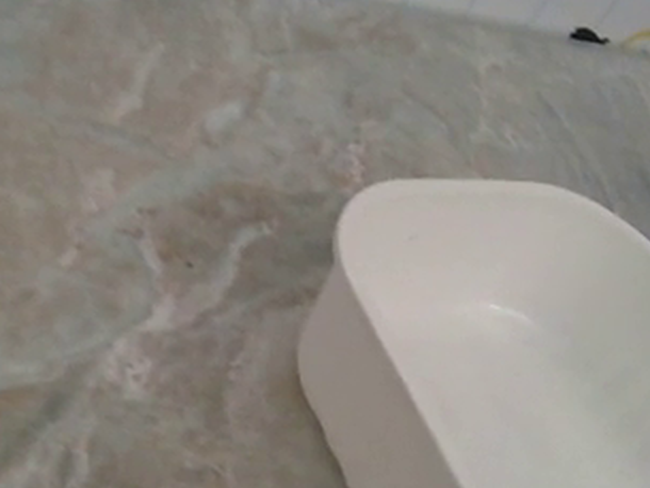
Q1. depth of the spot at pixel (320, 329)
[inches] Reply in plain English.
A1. Along the camera's viewing axis, the spot at pixel (320, 329) is 10.8 in out.

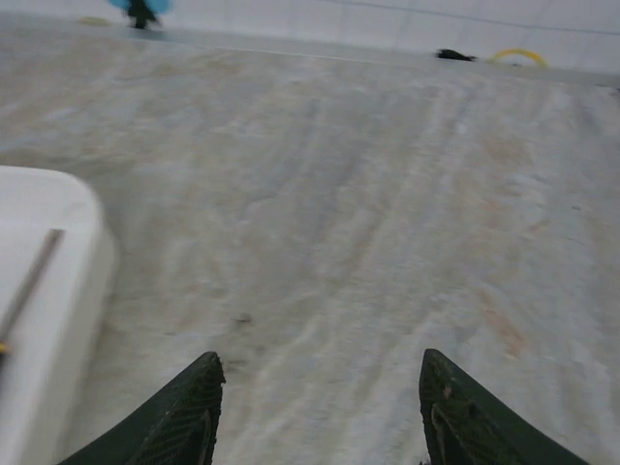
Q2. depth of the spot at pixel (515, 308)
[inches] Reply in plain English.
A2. Along the camera's viewing axis, the spot at pixel (515, 308) is 12.0 in out.

